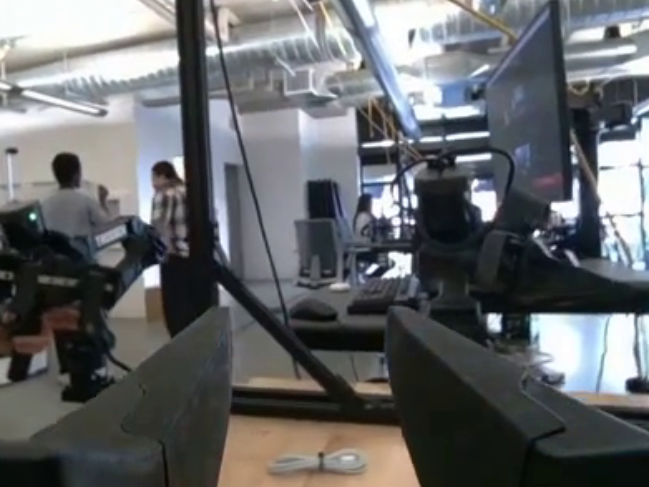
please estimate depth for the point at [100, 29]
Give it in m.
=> I'd say 4.578 m.
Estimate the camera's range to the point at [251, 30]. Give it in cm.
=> The camera is 455.0 cm from the point at [251, 30].
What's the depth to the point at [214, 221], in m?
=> Depth: 0.812 m.
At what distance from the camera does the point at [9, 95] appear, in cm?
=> About 509.8 cm from the camera.
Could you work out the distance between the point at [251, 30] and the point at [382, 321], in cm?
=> It comes to 402.2 cm.
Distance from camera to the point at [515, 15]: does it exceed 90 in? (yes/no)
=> yes
